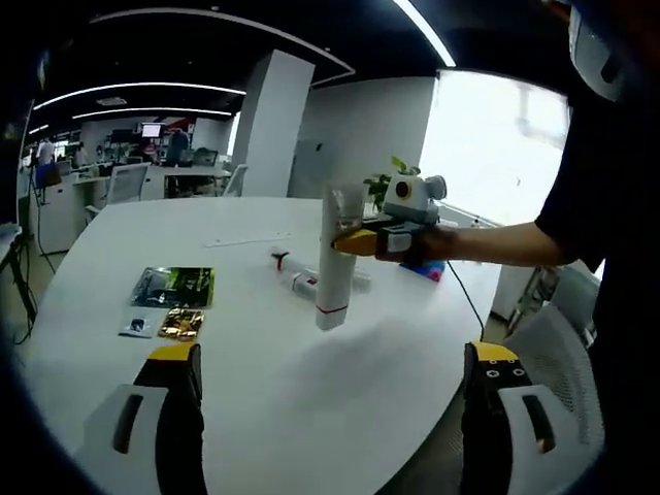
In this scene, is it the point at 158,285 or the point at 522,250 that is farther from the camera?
the point at 158,285

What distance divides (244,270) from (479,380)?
0.44m

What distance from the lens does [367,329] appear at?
1.119 ft

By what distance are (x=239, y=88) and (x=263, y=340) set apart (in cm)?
563.1

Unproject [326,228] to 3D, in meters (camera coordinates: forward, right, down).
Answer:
(0.233, -0.009, -0.020)

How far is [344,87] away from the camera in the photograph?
3035 mm

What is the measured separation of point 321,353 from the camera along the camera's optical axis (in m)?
0.28

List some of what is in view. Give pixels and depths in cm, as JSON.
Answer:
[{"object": "white table", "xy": [258, 382], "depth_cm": 20.7}]

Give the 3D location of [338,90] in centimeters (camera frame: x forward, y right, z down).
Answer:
(314.2, 7.6, -278.8)

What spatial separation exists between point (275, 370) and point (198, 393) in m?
0.19

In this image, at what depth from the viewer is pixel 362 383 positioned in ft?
0.78

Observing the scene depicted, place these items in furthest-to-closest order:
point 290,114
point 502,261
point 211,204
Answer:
1. point 290,114
2. point 211,204
3. point 502,261

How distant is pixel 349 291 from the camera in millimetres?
271

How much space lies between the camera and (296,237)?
67.2 centimetres

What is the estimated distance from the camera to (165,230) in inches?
19.75

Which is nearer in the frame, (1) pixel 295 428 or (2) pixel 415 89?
(1) pixel 295 428

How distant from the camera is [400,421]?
0.607 feet

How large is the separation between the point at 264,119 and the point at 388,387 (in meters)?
3.08
